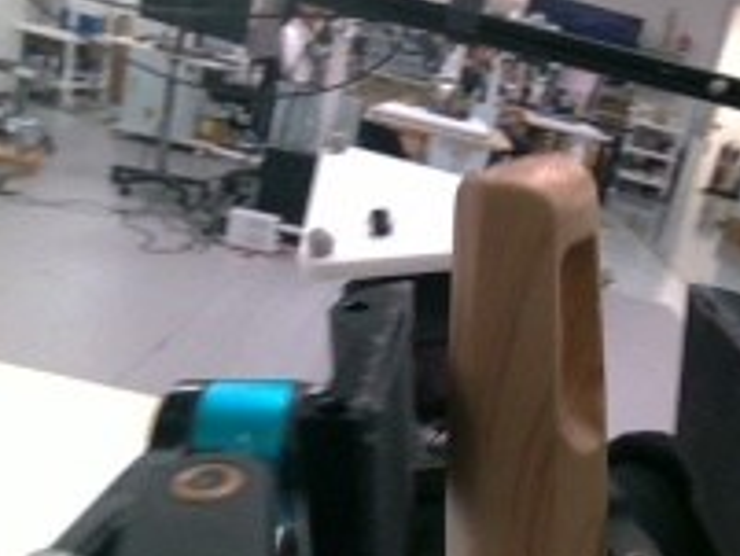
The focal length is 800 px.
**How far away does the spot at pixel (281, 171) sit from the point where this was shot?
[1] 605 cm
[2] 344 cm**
[2]

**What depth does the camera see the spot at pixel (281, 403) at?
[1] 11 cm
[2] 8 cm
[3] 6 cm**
[2]

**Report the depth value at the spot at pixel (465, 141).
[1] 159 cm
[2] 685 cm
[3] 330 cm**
[3]

